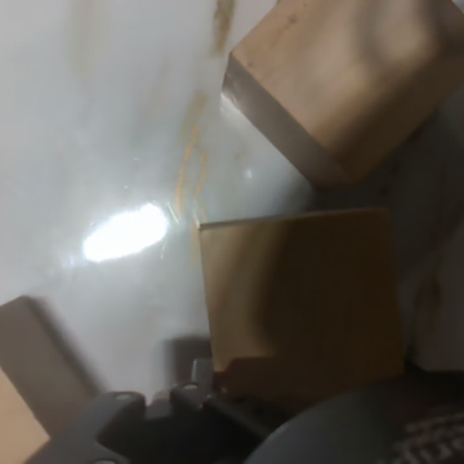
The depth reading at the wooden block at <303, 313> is 17.1 cm.
